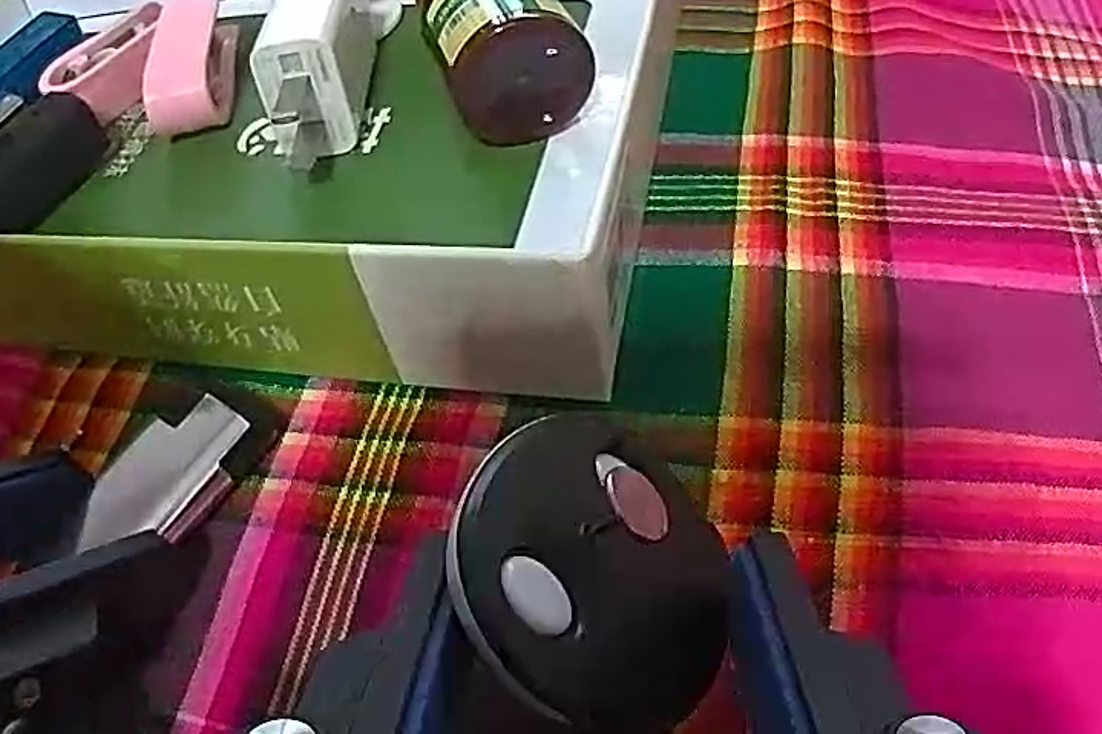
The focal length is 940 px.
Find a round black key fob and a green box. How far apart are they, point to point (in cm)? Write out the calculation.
Round black key fob: pixel (586, 572), depth ≈ 10.8 cm
Green box: pixel (449, 261), depth ≈ 13.8 cm
Gap across the image ≈ 4.4 cm
Depth gap = 13.8 - 10.8 = 3.0 cm
Total distance = √(gap across the image² + depth gap²) = √(4.4² + 3.0²) = 5.3 cm
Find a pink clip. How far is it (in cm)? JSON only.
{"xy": [195, 46], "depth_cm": 21.6}
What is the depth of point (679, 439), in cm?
15.4
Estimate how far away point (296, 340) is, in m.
0.162
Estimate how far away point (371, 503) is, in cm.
15.2
